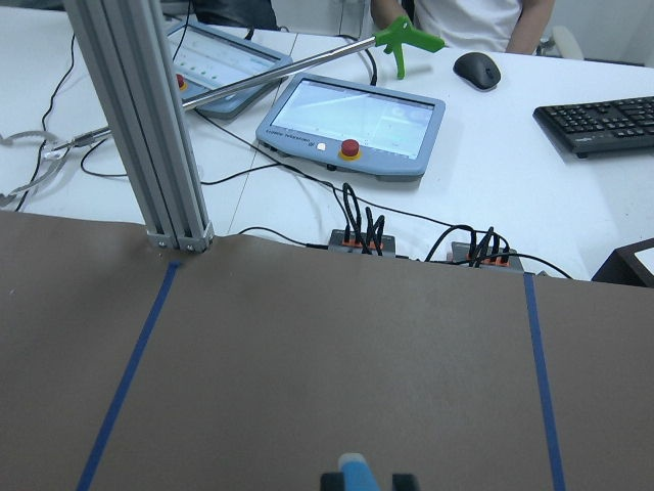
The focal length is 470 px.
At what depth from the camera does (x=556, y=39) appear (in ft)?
4.467

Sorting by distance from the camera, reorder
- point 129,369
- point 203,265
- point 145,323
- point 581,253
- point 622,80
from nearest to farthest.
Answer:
1. point 129,369
2. point 145,323
3. point 203,265
4. point 581,253
5. point 622,80

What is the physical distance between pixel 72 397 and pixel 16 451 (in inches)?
2.29

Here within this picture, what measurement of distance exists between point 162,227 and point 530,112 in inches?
29.35

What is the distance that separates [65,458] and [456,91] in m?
0.891

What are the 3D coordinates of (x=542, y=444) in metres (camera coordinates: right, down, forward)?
(0.193, 0.180, 0.423)

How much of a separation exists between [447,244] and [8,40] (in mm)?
1045

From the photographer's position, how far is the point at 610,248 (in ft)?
2.339

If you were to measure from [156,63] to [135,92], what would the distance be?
36 mm

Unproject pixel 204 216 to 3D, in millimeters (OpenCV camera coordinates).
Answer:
(-136, -31, 526)

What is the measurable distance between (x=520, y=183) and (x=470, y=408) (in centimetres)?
47.7

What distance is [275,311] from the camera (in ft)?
1.649

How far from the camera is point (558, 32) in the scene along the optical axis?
137.9 centimetres

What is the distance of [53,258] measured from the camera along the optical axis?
0.537 m

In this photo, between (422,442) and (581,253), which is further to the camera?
(581,253)

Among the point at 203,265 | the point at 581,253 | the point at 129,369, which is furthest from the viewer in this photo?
the point at 581,253

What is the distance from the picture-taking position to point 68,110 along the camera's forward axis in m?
0.886

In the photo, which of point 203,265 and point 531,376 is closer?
point 531,376

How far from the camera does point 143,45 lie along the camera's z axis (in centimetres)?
36.2

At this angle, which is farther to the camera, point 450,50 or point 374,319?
point 450,50

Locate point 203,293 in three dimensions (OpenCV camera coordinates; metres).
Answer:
(-0.134, 0.054, 0.514)

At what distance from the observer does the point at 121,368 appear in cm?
45.7

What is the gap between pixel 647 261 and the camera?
0.604 metres
